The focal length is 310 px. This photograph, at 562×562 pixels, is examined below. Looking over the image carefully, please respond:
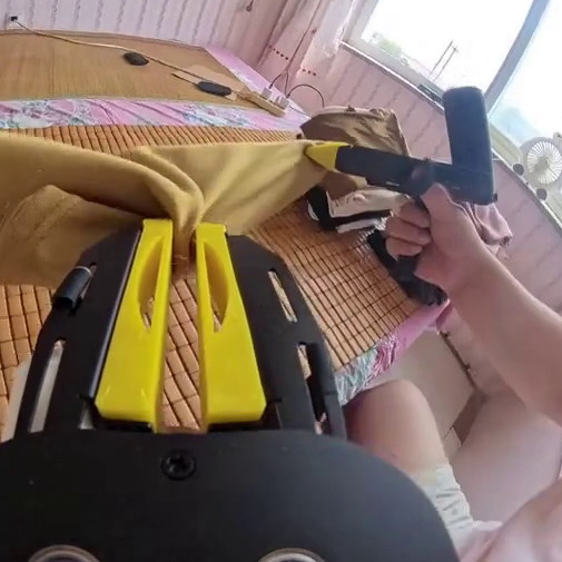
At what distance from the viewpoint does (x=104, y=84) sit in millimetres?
796

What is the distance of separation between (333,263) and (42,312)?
0.63 meters

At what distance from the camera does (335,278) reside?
0.75 meters

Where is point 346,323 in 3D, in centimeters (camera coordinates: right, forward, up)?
(14.1, 67.8, -9.1)

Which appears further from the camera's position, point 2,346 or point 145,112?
point 145,112

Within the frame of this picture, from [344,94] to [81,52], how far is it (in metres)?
1.53

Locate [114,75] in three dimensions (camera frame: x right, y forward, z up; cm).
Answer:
(-58.2, 86.1, 75.0)

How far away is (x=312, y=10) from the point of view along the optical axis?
150.1 centimetres

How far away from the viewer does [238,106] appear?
3.653 ft

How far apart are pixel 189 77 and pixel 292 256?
0.98 m

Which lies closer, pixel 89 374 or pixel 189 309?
pixel 89 374

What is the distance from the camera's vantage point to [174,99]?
0.93m

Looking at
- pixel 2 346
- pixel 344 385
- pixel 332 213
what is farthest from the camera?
pixel 332 213

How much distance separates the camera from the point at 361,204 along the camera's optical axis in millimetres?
761

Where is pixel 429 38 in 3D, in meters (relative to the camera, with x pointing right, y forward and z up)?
(1.021, 1.477, 1.365)

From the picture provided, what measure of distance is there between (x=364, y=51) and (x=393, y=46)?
201 millimetres

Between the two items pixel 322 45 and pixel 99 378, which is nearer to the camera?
pixel 99 378

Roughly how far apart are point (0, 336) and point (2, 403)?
0.315 feet

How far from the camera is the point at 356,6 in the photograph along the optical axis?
4.964 feet

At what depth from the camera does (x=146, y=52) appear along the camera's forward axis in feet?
3.63

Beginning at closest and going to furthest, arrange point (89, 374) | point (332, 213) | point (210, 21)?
point (89, 374) → point (332, 213) → point (210, 21)

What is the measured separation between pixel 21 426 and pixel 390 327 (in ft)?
2.50

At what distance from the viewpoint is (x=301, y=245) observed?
75.8 cm
